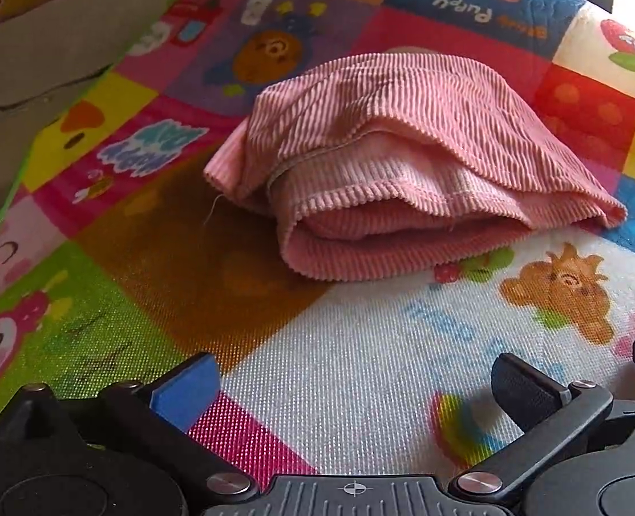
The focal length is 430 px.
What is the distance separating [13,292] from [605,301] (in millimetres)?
352

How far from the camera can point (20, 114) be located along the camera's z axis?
851 mm

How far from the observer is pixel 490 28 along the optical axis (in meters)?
0.36

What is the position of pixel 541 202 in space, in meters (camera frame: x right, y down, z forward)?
(0.127, -0.032, 0.218)

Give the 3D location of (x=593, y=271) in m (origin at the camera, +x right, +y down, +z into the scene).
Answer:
(0.146, 0.008, 0.193)

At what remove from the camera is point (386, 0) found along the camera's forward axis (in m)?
0.41

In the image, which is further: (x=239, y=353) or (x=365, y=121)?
(x=365, y=121)

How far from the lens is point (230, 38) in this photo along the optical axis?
1.551 feet

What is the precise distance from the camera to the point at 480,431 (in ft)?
0.44

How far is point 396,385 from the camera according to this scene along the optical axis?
0.15 m

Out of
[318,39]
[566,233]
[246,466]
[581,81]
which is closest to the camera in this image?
[246,466]

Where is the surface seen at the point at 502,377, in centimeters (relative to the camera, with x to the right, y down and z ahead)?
(6.1, 4.0, 13.0)

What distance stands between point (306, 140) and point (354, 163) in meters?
0.03

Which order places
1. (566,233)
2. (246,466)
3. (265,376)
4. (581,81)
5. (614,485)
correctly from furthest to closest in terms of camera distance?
(581,81), (566,233), (265,376), (246,466), (614,485)

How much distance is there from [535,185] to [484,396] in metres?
0.13

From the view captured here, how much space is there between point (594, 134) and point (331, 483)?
36.5 centimetres

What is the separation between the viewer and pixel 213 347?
0.17 meters

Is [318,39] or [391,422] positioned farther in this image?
[318,39]

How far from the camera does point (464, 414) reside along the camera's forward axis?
0.463 feet

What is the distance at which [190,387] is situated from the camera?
0.12 meters

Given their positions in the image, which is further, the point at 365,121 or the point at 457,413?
the point at 365,121

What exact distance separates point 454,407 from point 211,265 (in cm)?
13.6

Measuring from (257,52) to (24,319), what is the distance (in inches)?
15.12
